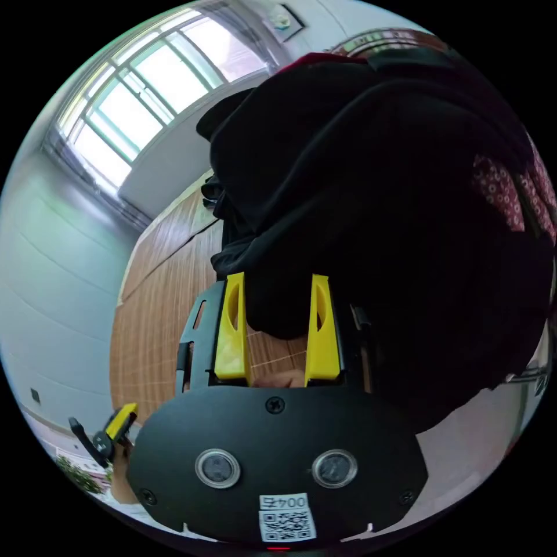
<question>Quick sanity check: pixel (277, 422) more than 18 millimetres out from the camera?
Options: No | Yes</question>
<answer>Yes</answer>
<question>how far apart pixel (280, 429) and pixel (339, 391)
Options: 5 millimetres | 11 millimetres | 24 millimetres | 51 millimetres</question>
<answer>24 millimetres</answer>
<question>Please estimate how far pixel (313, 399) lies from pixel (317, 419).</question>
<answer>7 millimetres</answer>
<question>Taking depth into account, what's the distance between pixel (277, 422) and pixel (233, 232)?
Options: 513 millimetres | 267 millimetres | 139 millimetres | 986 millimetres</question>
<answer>513 millimetres</answer>
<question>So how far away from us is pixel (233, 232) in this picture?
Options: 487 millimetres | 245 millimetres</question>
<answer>487 millimetres</answer>
